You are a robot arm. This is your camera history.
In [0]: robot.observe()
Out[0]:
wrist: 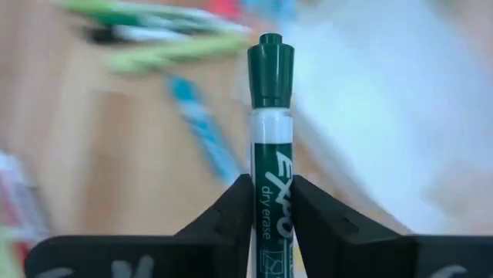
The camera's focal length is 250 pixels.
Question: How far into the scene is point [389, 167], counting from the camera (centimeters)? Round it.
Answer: 26

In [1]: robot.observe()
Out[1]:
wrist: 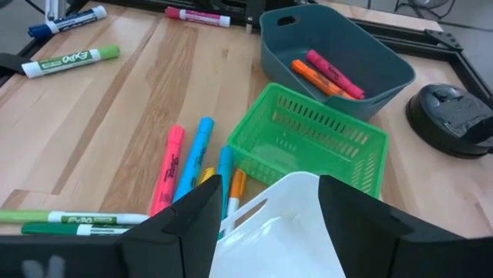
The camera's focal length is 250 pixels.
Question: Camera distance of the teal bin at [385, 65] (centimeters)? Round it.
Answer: 35

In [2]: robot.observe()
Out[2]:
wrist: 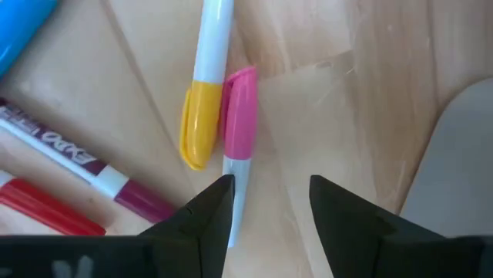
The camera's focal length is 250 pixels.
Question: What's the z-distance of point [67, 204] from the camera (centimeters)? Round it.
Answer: 12

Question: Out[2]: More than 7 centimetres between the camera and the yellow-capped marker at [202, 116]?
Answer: Yes.

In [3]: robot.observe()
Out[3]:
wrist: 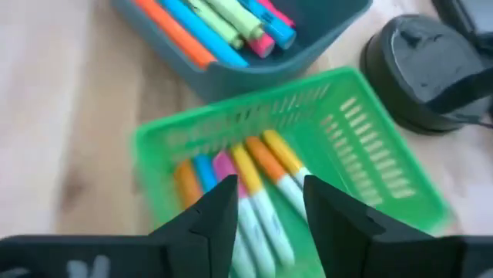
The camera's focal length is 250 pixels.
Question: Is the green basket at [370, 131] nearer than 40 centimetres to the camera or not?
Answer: Yes.

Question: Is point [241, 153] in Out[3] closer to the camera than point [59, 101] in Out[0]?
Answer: Yes.

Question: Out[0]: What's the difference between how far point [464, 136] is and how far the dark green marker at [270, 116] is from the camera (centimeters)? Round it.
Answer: 20

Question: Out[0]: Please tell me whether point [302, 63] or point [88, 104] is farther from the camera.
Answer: point [302, 63]

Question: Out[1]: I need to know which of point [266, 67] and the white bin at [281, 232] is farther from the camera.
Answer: point [266, 67]

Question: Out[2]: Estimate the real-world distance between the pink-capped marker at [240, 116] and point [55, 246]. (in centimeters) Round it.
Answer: 8

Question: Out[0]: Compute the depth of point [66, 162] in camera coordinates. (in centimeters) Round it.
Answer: 21

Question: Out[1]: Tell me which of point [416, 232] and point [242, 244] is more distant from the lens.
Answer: point [242, 244]

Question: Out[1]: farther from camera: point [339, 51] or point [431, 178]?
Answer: point [339, 51]

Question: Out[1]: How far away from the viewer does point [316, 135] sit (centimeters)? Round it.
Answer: 32

